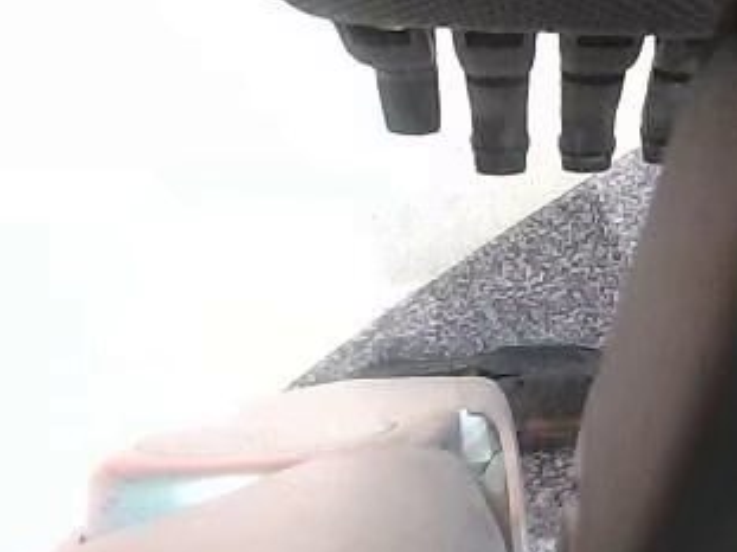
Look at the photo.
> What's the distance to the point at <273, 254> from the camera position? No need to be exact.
I'd estimate 531 millimeters.
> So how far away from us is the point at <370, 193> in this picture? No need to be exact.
Estimated at 524 millimeters.
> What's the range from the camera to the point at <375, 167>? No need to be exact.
Its depth is about 524 millimeters.
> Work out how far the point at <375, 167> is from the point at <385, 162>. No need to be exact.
It's about 8 millimeters.
